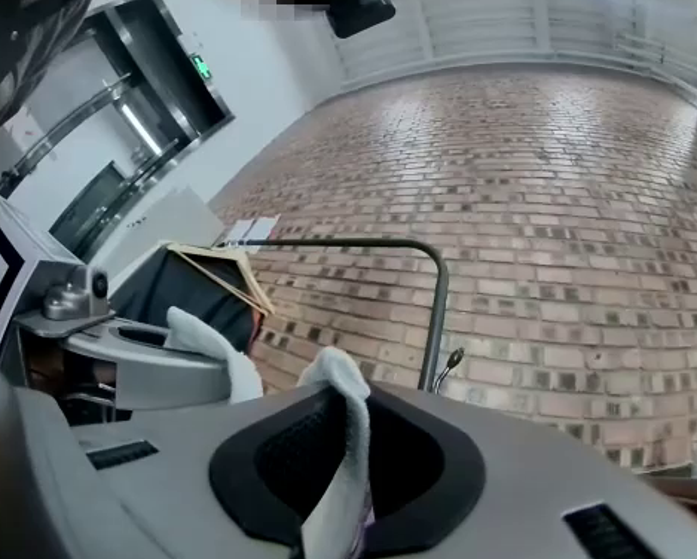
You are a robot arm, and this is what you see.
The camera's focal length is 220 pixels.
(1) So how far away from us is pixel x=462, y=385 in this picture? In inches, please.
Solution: 19.3 in
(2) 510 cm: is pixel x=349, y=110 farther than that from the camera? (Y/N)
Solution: N
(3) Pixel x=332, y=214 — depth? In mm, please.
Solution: 1090 mm
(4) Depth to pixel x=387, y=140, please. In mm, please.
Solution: 1383 mm
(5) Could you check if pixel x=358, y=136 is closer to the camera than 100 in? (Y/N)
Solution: Y
